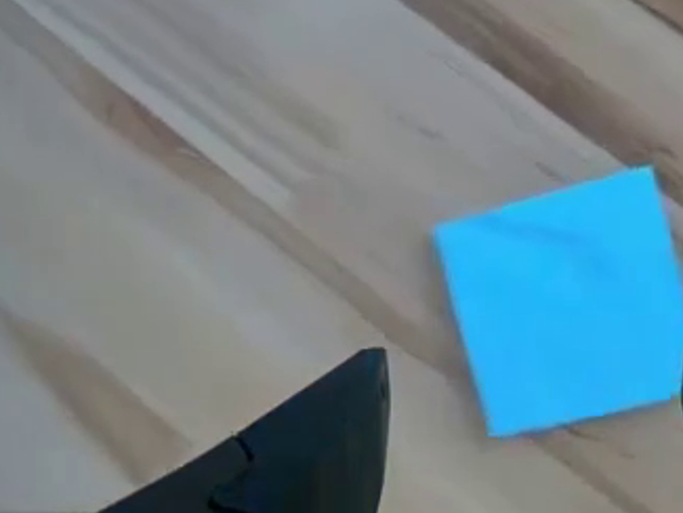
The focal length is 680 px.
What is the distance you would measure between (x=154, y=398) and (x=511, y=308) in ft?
0.479

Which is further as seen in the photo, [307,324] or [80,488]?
[80,488]

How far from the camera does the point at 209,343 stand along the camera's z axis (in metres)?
0.274

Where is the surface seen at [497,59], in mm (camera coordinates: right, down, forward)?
(53, -67, 228)

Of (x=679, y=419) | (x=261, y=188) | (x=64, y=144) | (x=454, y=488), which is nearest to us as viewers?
(x=679, y=419)

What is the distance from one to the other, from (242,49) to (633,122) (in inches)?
5.70

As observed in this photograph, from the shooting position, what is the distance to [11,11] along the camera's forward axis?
30.2 cm

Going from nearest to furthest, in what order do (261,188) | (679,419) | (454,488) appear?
(679,419) < (454,488) < (261,188)

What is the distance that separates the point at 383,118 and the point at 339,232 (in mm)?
44

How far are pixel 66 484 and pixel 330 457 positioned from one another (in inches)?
10.20

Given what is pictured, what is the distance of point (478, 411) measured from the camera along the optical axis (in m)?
0.237

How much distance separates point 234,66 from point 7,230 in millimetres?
119

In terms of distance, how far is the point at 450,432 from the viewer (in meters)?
0.241

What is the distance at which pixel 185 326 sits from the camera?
0.912ft

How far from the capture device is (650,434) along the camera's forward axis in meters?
0.215

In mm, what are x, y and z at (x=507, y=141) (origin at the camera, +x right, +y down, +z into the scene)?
(57, -39, 228)

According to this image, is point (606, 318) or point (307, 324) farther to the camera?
point (307, 324)

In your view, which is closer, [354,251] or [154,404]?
[354,251]

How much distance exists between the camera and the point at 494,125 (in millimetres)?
230

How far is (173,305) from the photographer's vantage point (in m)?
0.280

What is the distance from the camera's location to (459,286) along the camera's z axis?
0.233 meters

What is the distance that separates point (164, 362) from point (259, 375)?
1.57 inches

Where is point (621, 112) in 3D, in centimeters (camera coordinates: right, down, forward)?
(9.2, -4.8, 21.4)
